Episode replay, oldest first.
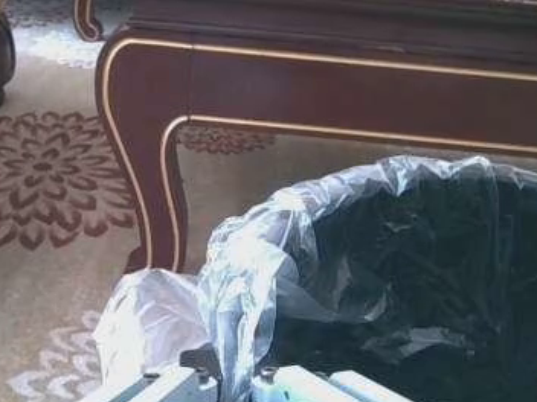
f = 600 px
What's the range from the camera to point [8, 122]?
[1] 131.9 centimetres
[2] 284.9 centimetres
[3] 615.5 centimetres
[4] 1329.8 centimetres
1
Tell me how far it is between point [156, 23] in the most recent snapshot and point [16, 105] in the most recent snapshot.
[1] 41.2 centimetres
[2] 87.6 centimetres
2
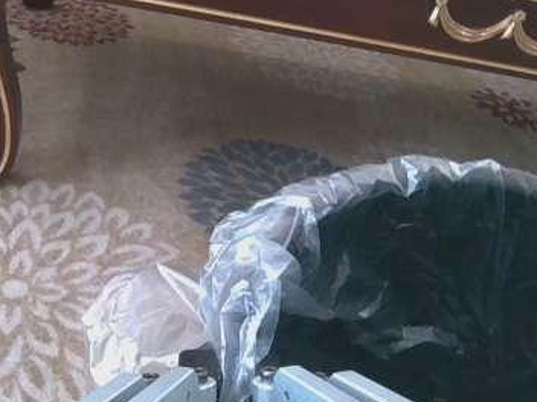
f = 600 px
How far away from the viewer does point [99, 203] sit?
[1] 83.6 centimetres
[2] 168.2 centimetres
1
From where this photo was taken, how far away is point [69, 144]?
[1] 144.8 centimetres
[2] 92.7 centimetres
2
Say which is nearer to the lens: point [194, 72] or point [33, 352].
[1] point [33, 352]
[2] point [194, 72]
1
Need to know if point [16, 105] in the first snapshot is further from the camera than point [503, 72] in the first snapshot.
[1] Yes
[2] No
1
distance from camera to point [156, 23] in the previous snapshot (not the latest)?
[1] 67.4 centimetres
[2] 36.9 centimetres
1
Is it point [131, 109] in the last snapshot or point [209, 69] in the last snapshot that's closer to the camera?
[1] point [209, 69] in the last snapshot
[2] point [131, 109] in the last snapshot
2
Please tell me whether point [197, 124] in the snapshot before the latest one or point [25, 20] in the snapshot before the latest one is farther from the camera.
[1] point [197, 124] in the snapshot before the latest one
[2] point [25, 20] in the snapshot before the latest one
2
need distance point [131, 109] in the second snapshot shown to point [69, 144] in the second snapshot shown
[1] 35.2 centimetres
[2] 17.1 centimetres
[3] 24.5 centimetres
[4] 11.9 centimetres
2
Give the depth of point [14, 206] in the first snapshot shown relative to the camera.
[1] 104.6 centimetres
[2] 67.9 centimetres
1
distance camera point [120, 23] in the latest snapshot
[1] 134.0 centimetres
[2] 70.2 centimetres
1
